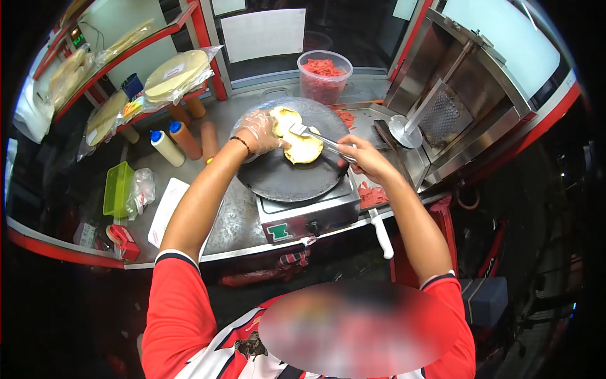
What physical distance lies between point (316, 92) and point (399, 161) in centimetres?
39.9

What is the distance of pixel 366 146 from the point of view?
0.395m

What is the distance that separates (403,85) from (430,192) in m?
0.475

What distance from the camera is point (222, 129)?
2.338 feet

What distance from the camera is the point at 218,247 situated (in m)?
0.565

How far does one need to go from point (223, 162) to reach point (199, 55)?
38.5 cm

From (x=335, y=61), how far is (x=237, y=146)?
610 millimetres

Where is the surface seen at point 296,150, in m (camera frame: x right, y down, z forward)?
(-0.013, -0.103, 0.483)

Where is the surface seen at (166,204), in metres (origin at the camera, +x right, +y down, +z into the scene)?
(-0.506, 0.049, 0.603)

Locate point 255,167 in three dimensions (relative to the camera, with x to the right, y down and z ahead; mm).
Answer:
(-123, -66, 509)

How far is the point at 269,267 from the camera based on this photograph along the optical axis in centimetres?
111.0

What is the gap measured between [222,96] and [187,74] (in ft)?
1.241

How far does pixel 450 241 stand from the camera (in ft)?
2.084

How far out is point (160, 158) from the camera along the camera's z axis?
0.682m

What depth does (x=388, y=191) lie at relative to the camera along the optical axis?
376 millimetres

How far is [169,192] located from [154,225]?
5.66 inches

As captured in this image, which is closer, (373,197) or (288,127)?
(288,127)

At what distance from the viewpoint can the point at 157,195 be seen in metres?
0.608

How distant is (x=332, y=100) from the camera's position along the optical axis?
2.367 feet
